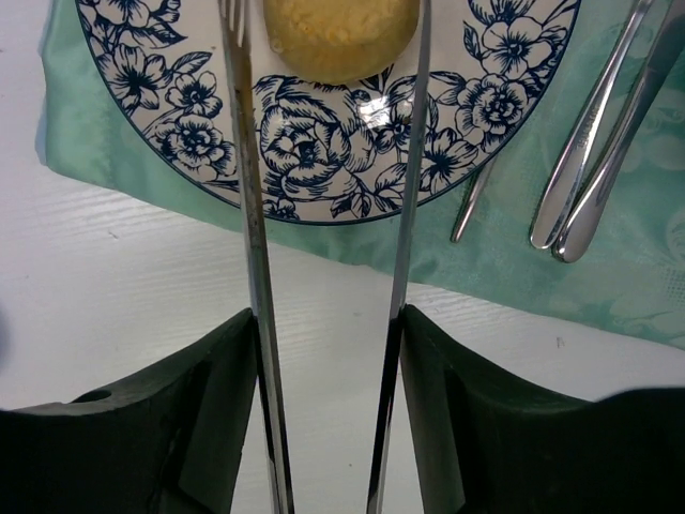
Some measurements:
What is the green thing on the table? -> It is a cloth laid on the table.
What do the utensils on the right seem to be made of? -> Shiny metal
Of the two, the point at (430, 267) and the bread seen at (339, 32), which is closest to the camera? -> the bread seen at (339, 32)
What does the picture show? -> A gripper with a fork and a long metal strip as its fingers reaches over a blue-flowered plate holding a round yellowish item, with a green cloth and more cutlery on a white table.
